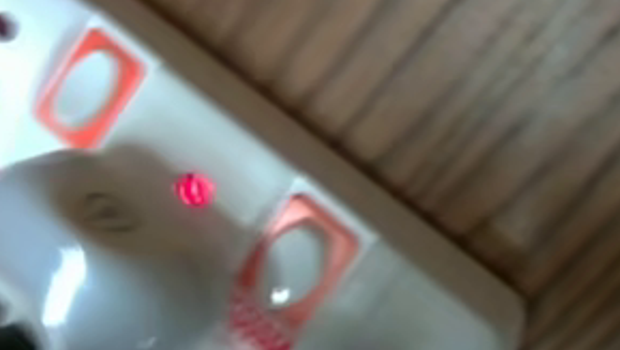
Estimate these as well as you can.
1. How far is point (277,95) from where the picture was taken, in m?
0.147
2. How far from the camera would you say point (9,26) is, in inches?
5.8
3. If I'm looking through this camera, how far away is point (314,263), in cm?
12.4
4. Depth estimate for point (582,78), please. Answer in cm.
11.7
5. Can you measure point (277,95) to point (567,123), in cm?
5.9
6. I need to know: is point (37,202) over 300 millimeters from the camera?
No.
